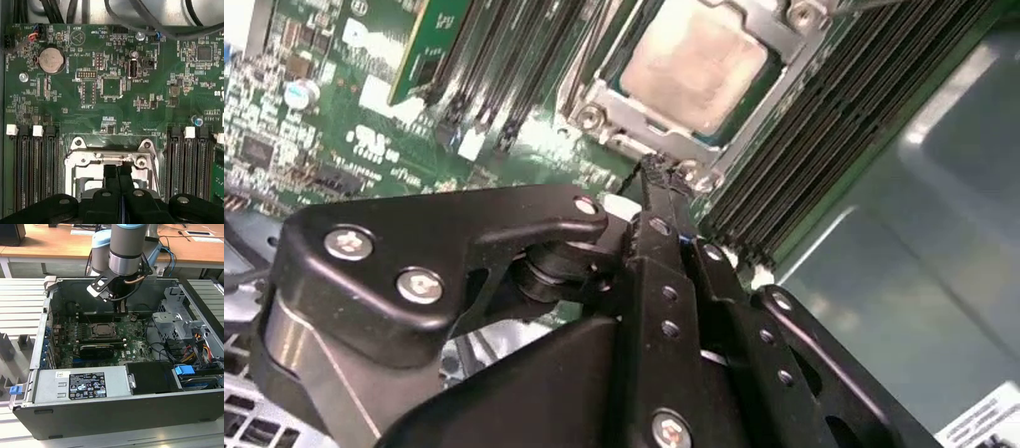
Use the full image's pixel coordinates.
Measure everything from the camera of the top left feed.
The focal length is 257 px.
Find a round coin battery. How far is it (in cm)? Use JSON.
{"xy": [51, 57], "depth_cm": 20.3}
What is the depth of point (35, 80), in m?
0.209
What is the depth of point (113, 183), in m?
0.131
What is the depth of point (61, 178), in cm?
20.9
